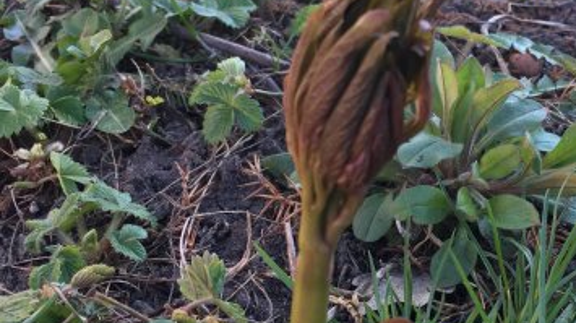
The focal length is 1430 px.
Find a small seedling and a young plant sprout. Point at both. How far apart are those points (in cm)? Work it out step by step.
Small seedling: at (226, 101), depth ≈ 57.2 cm
Young plant sprout: at (338, 169), depth ≈ 37.8 cm
Difference in the image plane ≈ 6.0 cm
Depth difference = 57.2 − 37.8 = 19.4 cm
Distance = √(difference in the image plane² + depth difference²) = √(6.0² + 19.4²) = 20.3 cm
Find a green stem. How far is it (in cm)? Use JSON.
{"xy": [307, 314], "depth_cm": 40.3}
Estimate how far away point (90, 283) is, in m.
0.50
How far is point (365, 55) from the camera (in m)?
0.37
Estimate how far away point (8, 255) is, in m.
0.52
